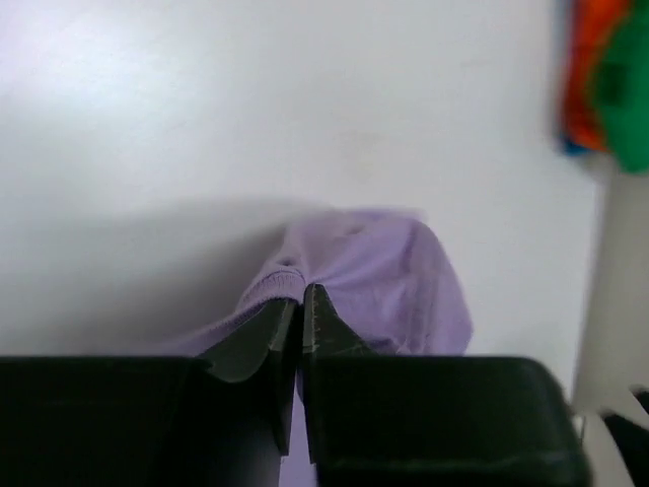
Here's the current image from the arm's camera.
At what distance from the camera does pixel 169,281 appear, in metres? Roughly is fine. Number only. 0.27
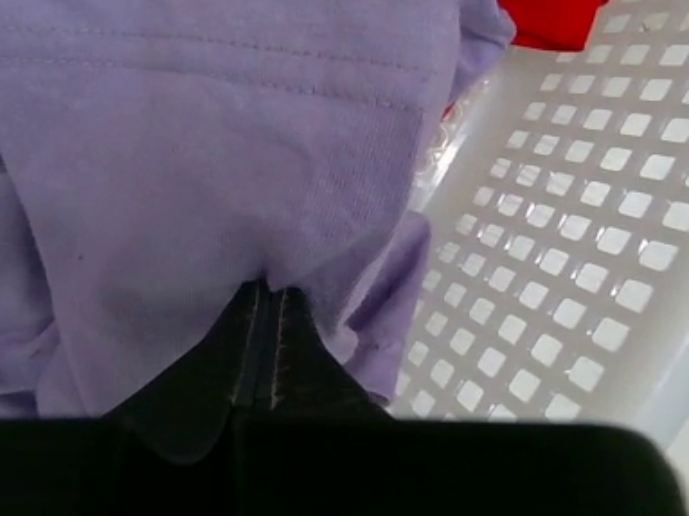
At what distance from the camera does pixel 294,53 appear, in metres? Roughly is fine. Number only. 0.13
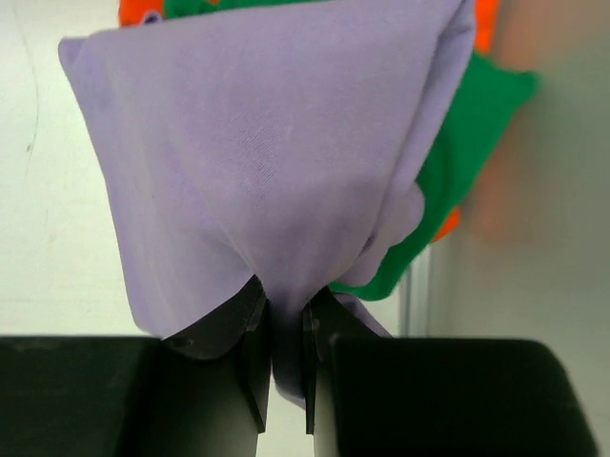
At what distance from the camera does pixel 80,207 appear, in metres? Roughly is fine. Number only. 0.32
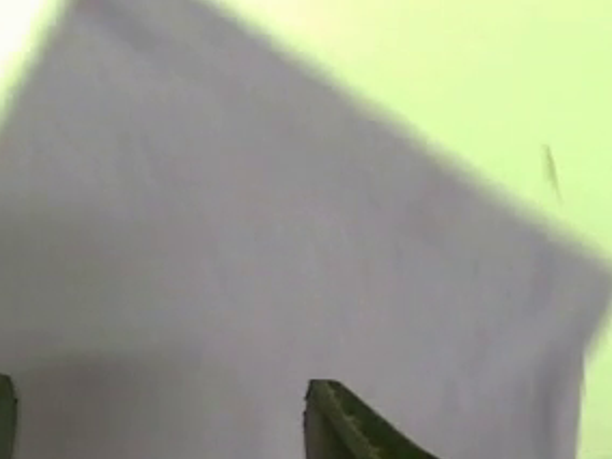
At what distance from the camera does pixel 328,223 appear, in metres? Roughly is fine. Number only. 0.24
